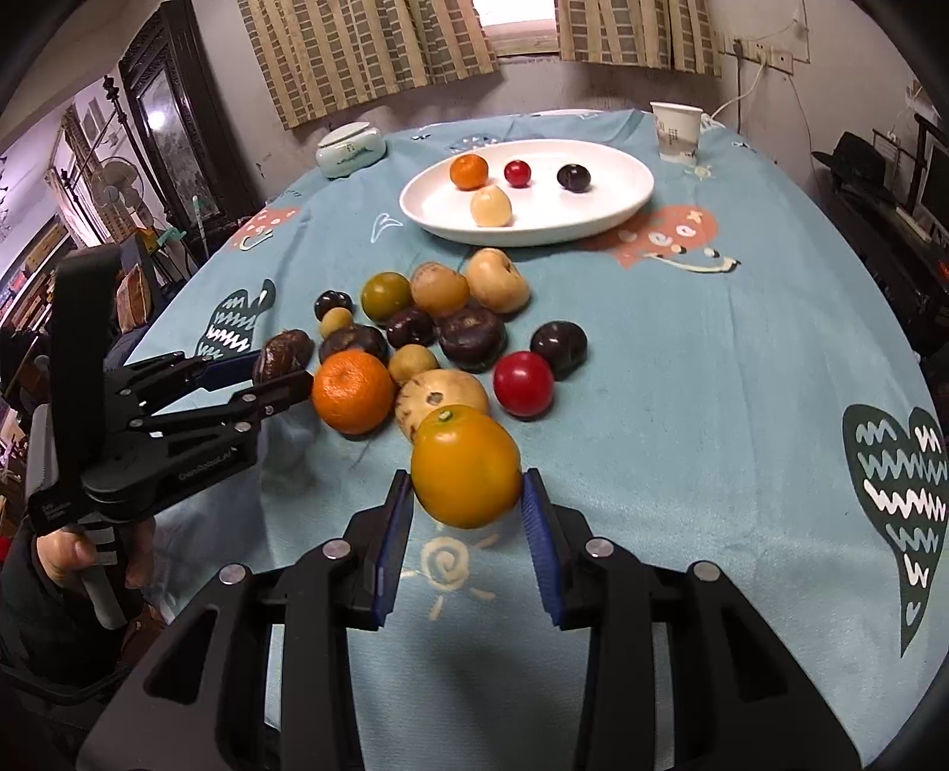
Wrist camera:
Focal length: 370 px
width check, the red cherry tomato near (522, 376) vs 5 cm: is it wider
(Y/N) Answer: N
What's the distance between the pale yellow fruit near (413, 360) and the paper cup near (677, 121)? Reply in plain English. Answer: As the crow flies, the pale yellow fruit near (413, 360) to the paper cup near (677, 121) is 44.0 cm.
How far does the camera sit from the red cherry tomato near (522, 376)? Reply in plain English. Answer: Measured from the camera, the red cherry tomato near (522, 376) is 17.5 cm away.
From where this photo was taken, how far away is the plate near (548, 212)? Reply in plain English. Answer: The z-distance from the camera to the plate near (548, 212) is 30.8 cm.
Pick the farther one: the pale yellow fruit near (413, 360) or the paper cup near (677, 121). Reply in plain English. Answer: In this photo, of the pale yellow fruit near (413, 360) and the paper cup near (677, 121), the more distant one is the paper cup.
